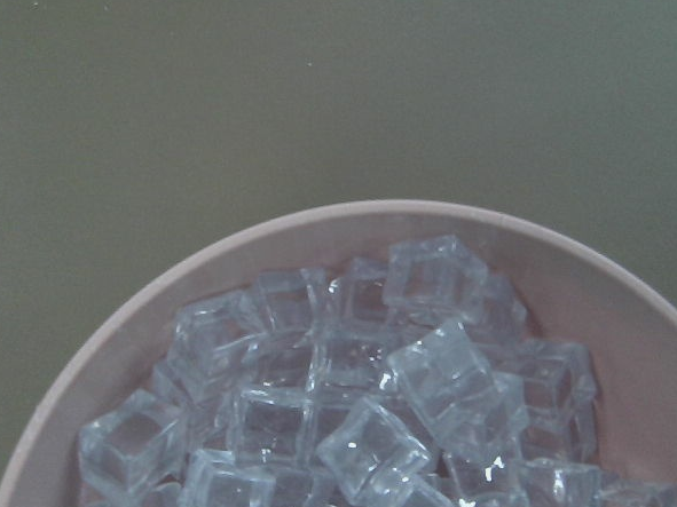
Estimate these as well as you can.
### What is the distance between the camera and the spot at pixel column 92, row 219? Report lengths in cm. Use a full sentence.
In this image, the depth of the spot at pixel column 92, row 219 is roughly 23.5 cm.

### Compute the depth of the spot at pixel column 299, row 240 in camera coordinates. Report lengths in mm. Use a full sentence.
The distance from the camera to the spot at pixel column 299, row 240 is 145 mm.

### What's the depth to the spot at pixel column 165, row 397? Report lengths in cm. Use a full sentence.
The depth of the spot at pixel column 165, row 397 is 15.4 cm.

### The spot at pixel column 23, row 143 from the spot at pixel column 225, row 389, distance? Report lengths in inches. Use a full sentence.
The real-world distance between the spot at pixel column 23, row 143 and the spot at pixel column 225, row 389 is approximately 6.4 in.

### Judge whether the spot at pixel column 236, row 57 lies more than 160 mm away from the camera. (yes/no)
Yes

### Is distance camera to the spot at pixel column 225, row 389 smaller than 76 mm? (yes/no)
No

